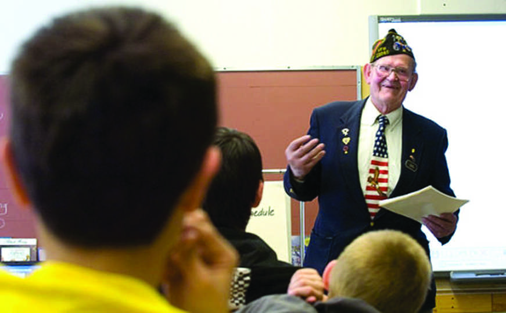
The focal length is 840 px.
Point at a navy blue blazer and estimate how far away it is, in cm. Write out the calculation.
Location: (347, 183)
Edges: (305, 258), (435, 123)
Apparent size = sqrt((435 - 305)^2 + (258 - 123)^2) = 187 px
Physical size: about 61.7 cm
Distance = focal length * physical size / apparent size = 840 * 61.7 / 187 = 277.2 cm
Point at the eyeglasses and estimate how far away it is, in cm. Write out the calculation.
Location: (390, 69)
Edges: (371, 64), (411, 75)
Apparent size = sqrt((411 - 371)^2 + (75 - 64)^2) = 41 px
Physical size: about 13.6 cm
Distance = focal length * physical size / apparent size = 840 * 13.6 / 41 = 278.6 cm
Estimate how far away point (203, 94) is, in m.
1.336
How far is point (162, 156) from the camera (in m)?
1.315
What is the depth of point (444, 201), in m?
2.540
